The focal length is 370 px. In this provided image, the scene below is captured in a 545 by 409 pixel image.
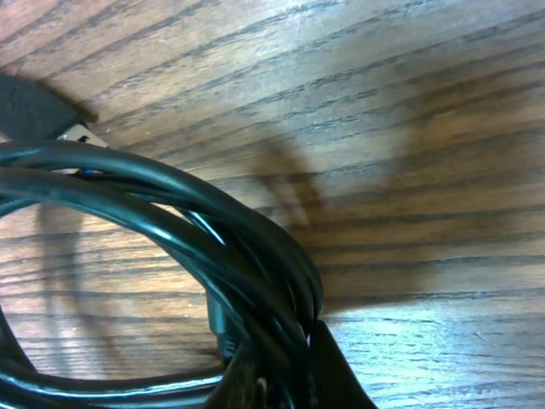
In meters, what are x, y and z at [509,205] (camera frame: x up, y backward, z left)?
(0.000, -0.081, -0.055)

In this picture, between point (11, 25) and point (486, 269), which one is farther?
point (11, 25)

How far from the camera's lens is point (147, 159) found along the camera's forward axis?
80 millimetres

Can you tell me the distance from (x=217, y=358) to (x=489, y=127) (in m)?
0.106

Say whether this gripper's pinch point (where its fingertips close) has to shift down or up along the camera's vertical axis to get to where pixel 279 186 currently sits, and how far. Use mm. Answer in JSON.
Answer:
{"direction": "up", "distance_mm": 39}

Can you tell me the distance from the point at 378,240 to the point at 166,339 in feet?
0.266

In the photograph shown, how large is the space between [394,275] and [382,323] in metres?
0.015

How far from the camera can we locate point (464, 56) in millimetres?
75

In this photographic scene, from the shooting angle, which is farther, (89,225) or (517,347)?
(89,225)

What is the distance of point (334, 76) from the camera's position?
85 millimetres

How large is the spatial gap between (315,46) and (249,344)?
68 millimetres

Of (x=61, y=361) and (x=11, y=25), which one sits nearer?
(x=11, y=25)

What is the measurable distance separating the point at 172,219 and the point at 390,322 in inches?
2.54

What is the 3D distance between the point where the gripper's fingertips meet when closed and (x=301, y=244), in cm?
2.4

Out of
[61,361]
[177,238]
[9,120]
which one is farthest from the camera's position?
[61,361]

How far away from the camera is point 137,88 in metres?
0.102

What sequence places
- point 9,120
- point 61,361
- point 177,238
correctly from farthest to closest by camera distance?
1. point 61,361
2. point 9,120
3. point 177,238

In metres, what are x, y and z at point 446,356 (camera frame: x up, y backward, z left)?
(-0.042, -0.097, -0.048)

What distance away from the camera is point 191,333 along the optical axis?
0.408 ft

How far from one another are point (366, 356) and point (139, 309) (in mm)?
76

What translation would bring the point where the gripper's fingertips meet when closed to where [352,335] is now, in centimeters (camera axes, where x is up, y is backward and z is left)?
(-0.3, -1.0, -1.6)

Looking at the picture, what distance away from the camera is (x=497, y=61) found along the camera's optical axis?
73 mm

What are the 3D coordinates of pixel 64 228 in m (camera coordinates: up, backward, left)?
(-0.008, -0.127, 0.068)

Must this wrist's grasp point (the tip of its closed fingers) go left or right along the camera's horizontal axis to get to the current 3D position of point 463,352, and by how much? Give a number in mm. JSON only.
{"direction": "right", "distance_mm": 44}

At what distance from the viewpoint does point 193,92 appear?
0.097 m

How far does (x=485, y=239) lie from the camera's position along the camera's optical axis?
0.278ft

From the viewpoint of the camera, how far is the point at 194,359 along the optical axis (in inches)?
5.03
